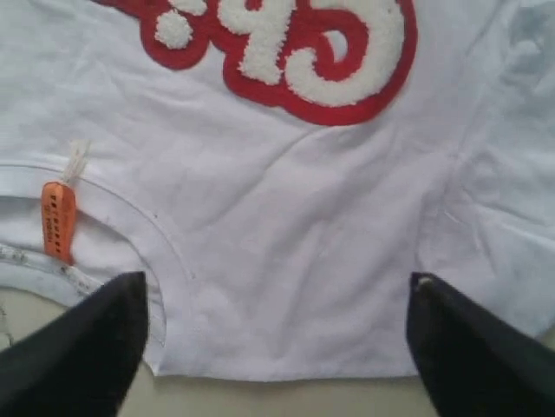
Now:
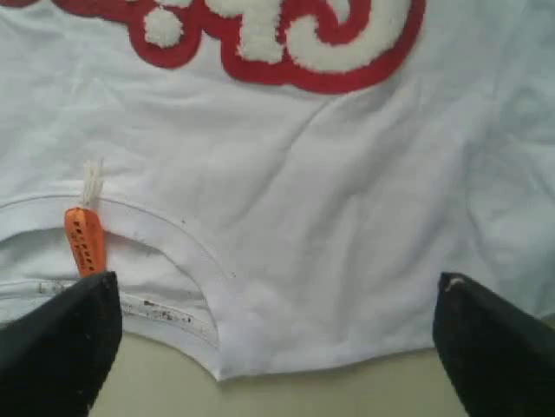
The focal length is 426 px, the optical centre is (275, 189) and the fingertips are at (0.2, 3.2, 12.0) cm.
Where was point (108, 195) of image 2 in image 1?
[89, 177]
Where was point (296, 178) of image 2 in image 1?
[270, 195]
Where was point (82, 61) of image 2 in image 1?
[90, 44]
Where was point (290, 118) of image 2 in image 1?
[276, 139]
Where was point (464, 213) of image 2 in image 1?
[412, 256]
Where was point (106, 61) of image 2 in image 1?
[113, 49]
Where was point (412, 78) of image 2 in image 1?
[390, 124]
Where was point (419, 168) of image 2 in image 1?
[381, 207]
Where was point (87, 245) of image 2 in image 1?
[58, 220]
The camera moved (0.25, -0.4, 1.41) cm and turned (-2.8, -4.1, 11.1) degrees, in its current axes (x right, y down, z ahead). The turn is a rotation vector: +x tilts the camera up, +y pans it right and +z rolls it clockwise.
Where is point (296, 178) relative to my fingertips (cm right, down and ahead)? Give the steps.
Same point in image 1: (270, 195)
Lens distortion: small
Corrected for the turn = (270, 195) rotated by (2.8, 4.1, -11.1) degrees = (300, 172)
Disparity in y = 172 − 178 = -6 px, too small to triangulate
Depth by eye ≈ 22.9 cm
Right of the camera = (x − centre x) × depth ÷ focal length = (296 − 275) × 22.9 ÷ 426 = 1.1 cm
Down from the camera = (y − centre y) × depth ÷ focal length = (178 − 189) × 22.9 ÷ 426 = -0.6 cm
From the fingertips = (right, down, depth) − fingertips = (1.1, -0.6, 22.9) − (0.2, 3.2, 12.0) = (0.9, -3.8, 10.9) cm
Is that point where the fingertips would close? no
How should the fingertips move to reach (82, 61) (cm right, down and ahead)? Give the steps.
Same point in image 1: (90, 44)
Lens distortion: small
Corrected for the turn = (90, 44) rotated by (2.8, 4.1, -11.1) degrees = (97, 60)
Disparity in x = 97 − 82 = 15 px
Pixels from centre = 97 − 275 = -178 px
Depth = (focal length × move right − pixels from centre × move ahead) ÷ disparity = (426 × 0.25 − (-178) × 1.41) ÷ 15 = (106.5 − (-250.98)) ÷ 15 = 357.48 ÷ 15 = 23.8 cm
Right of the camera = (x − centre x) × depth ÷ focal length = (82 − 275) × 23.8 ÷ 426 = -10.8 cm
Down from the camera = (y − centre y) × depth ÷ focal length = (61 − 189) × 23.8 ÷ 426 = -7.2 cm
From the fingertips = (right, down, depth) − fingertips = (-10.8, -7.2, 23.8) − (0.2, 3.2, 12.0) = (-11.0, -10.4, 11.8) cm
Is that point where the fingertips would close? no
